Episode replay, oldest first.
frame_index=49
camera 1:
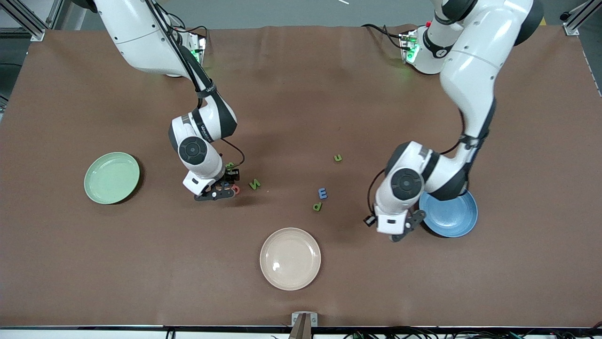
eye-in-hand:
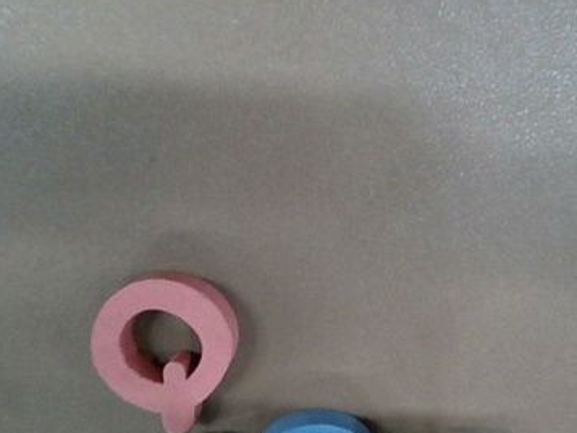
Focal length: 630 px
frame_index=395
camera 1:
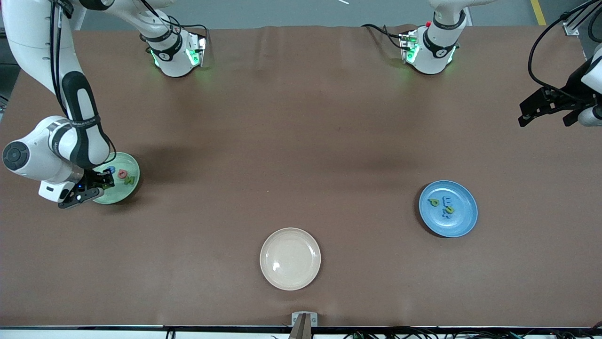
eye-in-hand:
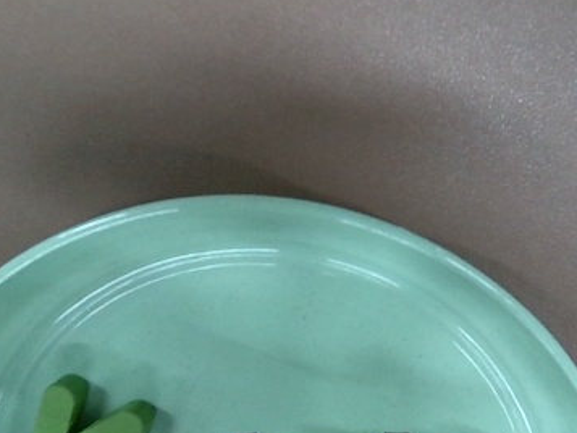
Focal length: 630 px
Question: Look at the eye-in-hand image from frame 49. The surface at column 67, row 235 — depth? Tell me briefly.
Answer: Around 0.151 m.

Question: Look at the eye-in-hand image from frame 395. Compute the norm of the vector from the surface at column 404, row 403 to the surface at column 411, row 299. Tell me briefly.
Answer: ~0.031 m

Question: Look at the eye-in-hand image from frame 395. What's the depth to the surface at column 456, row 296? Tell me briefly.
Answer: Roughly 0.154 m from the viewpoint.

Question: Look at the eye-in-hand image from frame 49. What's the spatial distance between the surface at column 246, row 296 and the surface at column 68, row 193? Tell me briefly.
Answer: ~0.047 m

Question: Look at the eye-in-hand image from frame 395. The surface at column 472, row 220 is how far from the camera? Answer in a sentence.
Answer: I'd say 0.163 m.

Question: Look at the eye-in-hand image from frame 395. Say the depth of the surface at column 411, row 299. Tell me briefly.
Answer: Looks like 0.165 m.

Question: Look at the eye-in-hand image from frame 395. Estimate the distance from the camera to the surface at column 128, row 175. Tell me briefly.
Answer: Roughly 0.174 m from the viewpoint.

